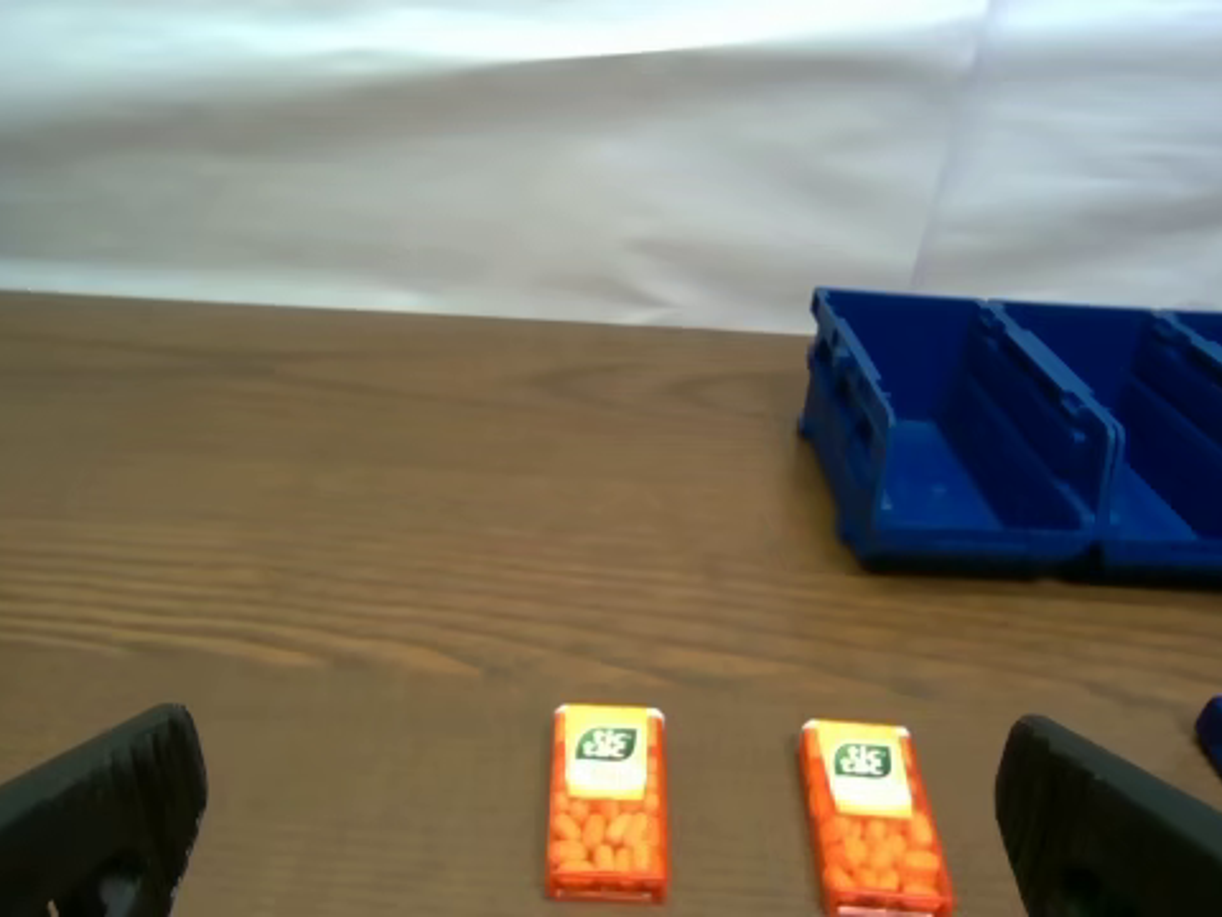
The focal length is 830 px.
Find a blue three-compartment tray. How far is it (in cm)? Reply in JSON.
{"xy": [1078, 441], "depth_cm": 36.0}
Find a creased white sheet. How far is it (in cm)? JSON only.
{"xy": [596, 161], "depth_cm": 54.8}
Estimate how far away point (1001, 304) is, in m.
0.46
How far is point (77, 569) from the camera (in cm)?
36.3
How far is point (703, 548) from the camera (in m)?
0.39
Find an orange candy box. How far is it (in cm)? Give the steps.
Location: (882, 862)
Opposite edges: (814, 829), (929, 810)
Size in pixels = sqrt((929 - 814)^2 + (829 - 810)^2) = 117 px
Physical size: about 3.9 cm
Depth = focal length * physical size / size in pixels = 830 * 3.9 / 117 = 27.7 cm
